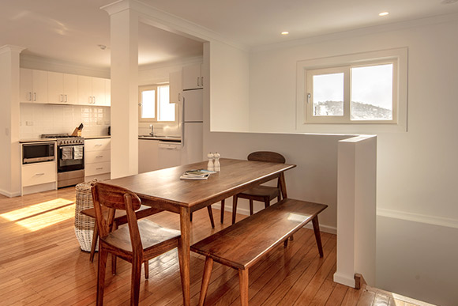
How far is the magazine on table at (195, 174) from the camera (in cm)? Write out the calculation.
Edge pixels: (183, 173), (216, 173)
Actual size ≈ 25.9 cm
Size in the image = 216 - 183 = 33 px
Focal length ≈ 330 px
Distance = focal length * actual size / size in the image = 330 * 25.9 / 33 = 259.0 cm
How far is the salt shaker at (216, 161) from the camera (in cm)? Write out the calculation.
Edge pixels: (216, 152), (217, 172)
Actual size ≈ 17.3 cm
Size in the image = sqrt((217 - 216)^2 + (172 - 152)^2) = 20 px
Distance = focal length * actual size / size in the image = 330 * 17.3 / 20 = 285.4 cm
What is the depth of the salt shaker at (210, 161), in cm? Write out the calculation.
Edge pixels: (210, 152), (210, 171)
Actual size ≈ 16.7 cm
Size in the image = 171 - 152 = 19 px
Distance = focal length * actual size / size in the image = 330 * 16.7 / 19 = 290.1 cm
